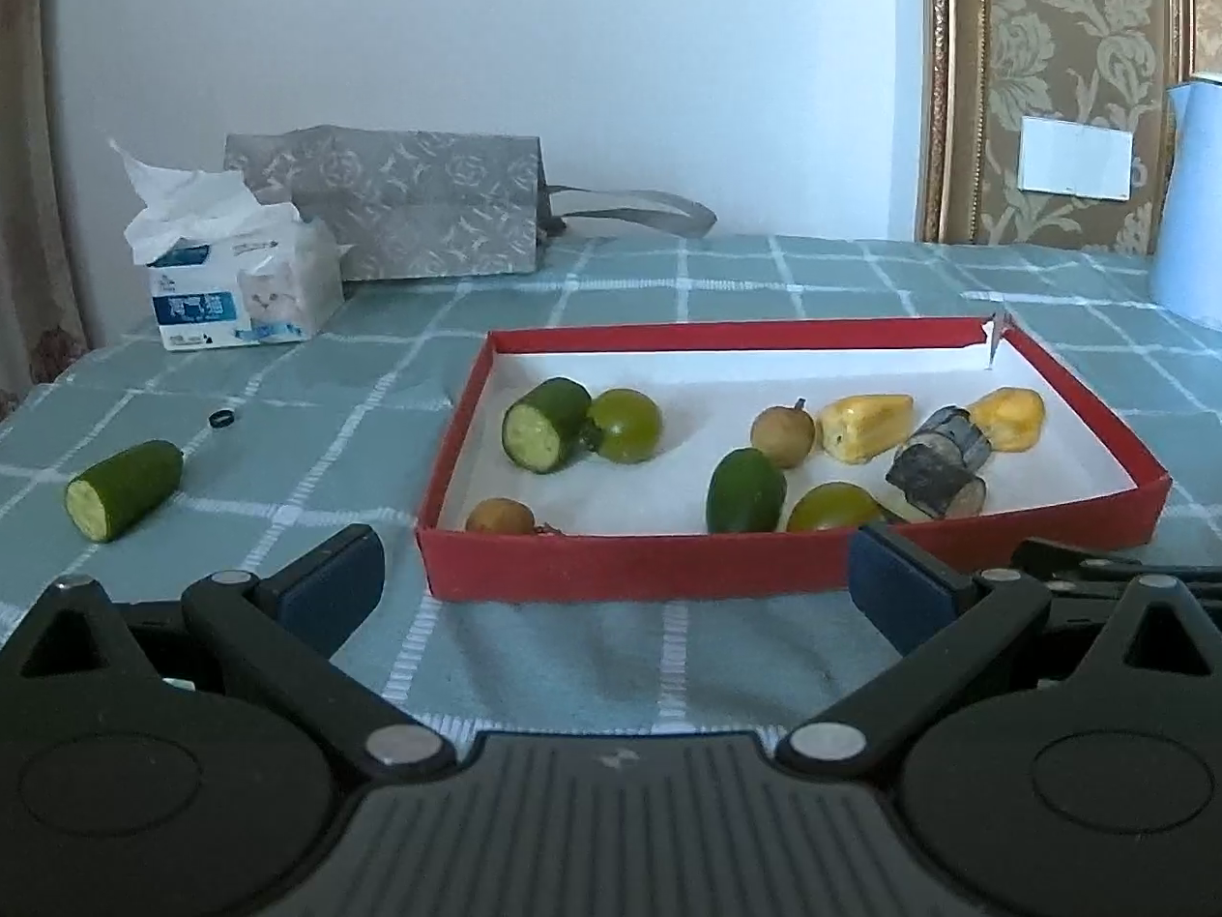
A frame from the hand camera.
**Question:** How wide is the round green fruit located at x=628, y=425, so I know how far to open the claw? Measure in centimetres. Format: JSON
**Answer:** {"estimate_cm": 3.3}

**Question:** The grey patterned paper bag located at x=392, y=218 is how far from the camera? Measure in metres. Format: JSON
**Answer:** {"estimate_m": 0.585}

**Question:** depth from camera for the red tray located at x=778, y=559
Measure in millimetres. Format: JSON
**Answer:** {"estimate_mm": 243}

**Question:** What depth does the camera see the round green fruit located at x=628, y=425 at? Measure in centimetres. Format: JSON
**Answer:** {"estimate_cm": 32.2}

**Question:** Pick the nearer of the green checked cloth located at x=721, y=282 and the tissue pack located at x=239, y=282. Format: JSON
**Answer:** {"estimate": "tissue pack"}

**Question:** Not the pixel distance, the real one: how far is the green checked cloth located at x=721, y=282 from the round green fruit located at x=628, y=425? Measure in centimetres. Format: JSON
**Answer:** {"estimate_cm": 29.5}

